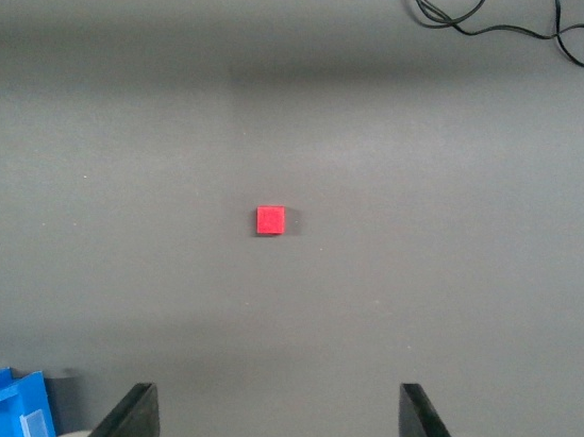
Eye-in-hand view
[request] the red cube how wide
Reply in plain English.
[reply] I'd estimate 3.8 cm.
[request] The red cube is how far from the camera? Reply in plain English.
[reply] The camera is 57.1 cm from the red cube.
